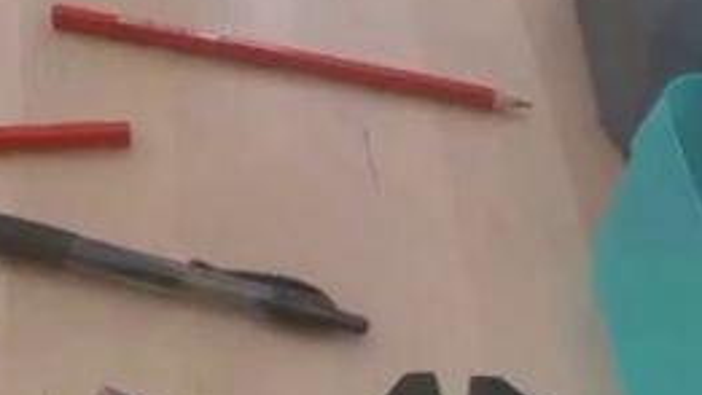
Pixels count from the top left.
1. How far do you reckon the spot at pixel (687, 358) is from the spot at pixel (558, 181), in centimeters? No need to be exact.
10 centimetres.
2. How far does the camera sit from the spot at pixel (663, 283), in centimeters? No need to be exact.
25 centimetres.
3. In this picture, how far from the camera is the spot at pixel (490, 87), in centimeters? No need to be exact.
34 centimetres.
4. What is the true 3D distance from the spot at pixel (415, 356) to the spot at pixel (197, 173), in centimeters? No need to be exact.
9 centimetres.
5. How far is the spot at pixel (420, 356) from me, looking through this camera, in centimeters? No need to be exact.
26 centimetres.
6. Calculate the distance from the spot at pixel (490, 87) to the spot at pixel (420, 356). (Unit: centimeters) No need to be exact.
12 centimetres.
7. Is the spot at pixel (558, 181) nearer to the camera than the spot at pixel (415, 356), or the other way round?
The spot at pixel (415, 356).
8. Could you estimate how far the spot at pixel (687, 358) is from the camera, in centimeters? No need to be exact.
24 centimetres.
